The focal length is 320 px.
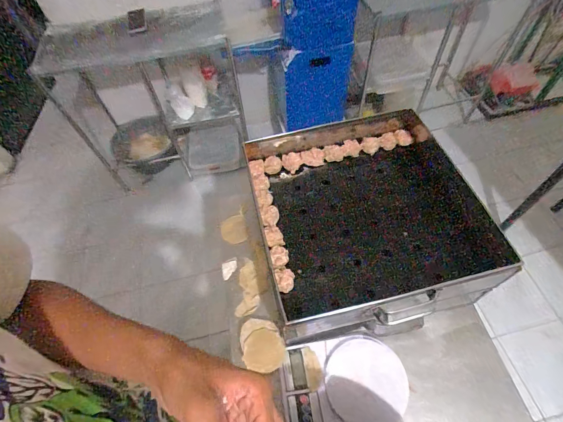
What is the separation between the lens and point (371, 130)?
2.485 feet

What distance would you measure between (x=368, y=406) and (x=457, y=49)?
7.676ft

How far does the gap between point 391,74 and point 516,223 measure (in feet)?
3.273

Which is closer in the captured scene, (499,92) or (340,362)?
(340,362)

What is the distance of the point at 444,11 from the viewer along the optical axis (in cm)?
164.6

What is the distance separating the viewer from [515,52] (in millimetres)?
2049

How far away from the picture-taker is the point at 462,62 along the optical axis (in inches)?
86.06

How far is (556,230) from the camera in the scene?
1.420 metres

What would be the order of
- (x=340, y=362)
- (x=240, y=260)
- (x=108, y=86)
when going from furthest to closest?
1. (x=108, y=86)
2. (x=240, y=260)
3. (x=340, y=362)

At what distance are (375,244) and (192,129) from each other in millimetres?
1418

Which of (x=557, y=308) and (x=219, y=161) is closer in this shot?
(x=557, y=308)

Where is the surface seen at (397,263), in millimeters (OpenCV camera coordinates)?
(237, 106, 642)

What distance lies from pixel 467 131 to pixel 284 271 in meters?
1.978

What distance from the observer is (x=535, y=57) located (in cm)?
204.1

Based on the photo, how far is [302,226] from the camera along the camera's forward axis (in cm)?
70.2

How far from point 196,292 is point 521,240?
5.116 feet

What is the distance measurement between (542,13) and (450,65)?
1.719ft

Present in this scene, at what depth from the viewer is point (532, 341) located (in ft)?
4.497

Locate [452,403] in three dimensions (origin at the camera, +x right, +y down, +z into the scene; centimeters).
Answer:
(29.9, 33.7, 55.2)

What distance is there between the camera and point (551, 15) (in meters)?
1.857

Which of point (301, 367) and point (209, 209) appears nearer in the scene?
point (301, 367)

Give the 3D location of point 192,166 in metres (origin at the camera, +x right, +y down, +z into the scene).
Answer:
(-0.536, -0.265, 1.899)

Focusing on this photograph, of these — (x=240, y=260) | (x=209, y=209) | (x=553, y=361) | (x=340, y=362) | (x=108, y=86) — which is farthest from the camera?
(x=209, y=209)
